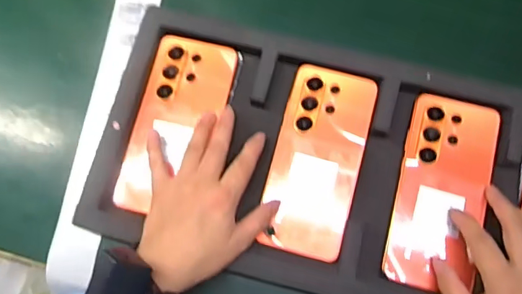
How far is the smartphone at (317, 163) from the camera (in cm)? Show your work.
Opposite edges: (339, 71), (293, 253)
True size across the view ≈ 17.1 cm
Size in the image = √((339 - 293)² + (253 - 71)²) = 188 px
Focal length ≈ 470 px
Depth = focal length · true size / size in the image = 470 · 17.1 / 188 = 42.8 cm
